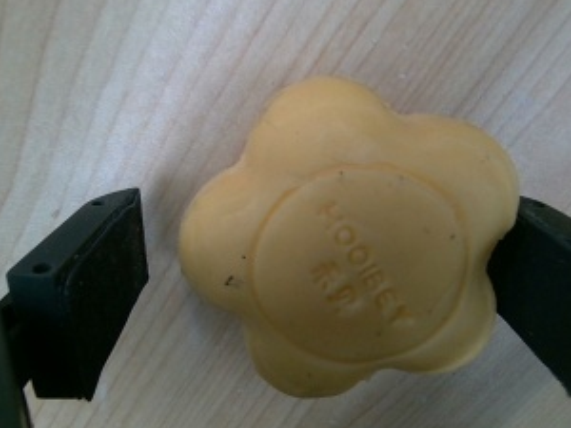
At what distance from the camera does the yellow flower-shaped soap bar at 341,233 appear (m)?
0.070 m
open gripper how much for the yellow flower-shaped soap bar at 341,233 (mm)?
56 mm
